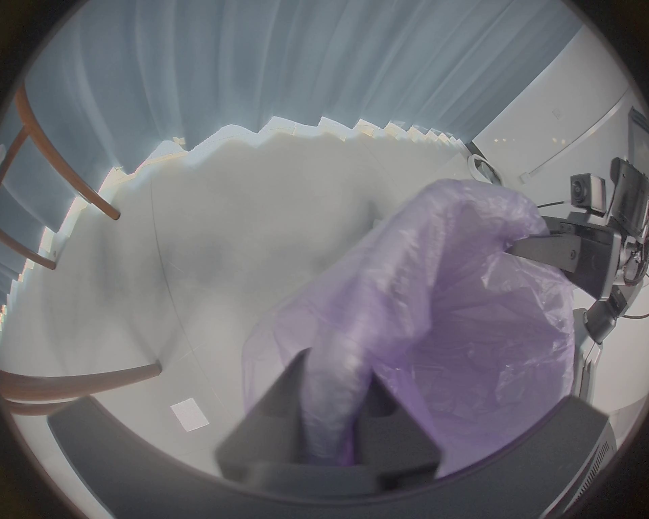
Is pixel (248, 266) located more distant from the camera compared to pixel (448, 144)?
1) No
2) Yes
1
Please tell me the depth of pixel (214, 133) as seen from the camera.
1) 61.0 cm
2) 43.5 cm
2
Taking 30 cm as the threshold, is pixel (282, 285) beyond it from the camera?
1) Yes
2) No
1
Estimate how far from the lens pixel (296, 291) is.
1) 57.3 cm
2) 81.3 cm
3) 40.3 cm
3
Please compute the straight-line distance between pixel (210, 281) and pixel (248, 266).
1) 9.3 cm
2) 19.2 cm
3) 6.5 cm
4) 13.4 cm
1
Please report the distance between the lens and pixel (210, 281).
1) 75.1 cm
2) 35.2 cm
2
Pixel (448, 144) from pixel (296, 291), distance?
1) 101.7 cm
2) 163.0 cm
2
